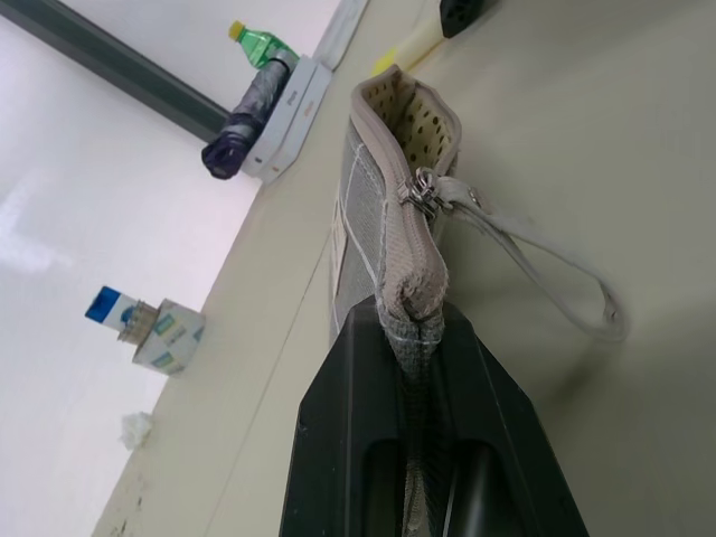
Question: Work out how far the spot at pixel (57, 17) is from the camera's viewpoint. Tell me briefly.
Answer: Looks like 80.4 cm.

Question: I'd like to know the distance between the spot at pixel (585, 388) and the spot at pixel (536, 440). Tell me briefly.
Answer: I'd say 5.5 cm.

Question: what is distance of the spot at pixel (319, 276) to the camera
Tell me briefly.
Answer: Around 32.3 cm.

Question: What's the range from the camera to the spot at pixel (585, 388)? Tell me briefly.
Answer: Its depth is about 10.7 cm.

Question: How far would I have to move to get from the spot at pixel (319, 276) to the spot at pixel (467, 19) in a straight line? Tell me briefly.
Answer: It comes to 20.3 cm.

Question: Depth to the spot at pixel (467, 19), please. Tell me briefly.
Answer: Somewhere near 29.6 cm.

